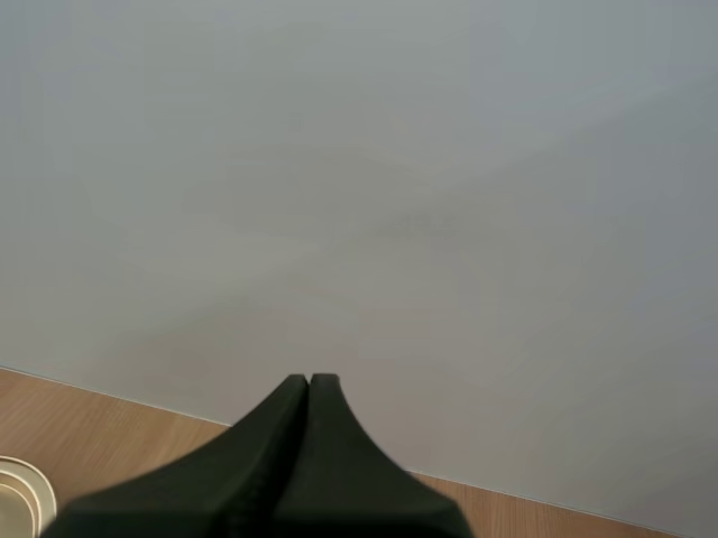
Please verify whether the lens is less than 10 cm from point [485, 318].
No.
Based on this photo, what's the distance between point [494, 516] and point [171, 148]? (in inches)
Straight line: 17.3 in.
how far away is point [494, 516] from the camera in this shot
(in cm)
Close to 42.7 cm.
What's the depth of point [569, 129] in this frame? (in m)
Maybe 0.243 m.
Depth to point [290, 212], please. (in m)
It's 0.309 m away.
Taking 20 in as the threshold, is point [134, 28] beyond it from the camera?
No.
